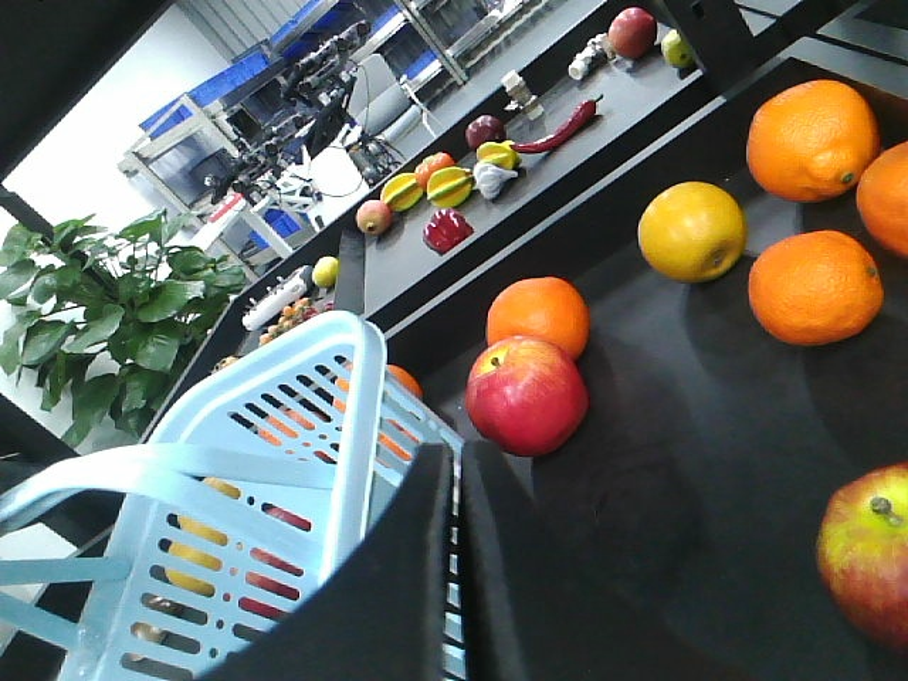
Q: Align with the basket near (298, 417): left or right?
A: left
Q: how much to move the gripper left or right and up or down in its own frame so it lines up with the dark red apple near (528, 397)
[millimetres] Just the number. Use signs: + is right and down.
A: [+58, +168]
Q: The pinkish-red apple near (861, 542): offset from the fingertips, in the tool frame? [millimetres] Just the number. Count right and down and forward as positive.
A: [+154, +103, +119]
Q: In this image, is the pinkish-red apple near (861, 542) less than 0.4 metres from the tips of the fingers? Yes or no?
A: yes
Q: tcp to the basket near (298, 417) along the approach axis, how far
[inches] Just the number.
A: 12.5
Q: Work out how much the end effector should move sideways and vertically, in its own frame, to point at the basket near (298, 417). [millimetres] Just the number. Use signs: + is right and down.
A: [-101, +158]
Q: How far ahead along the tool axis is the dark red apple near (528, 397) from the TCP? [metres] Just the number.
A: 0.363
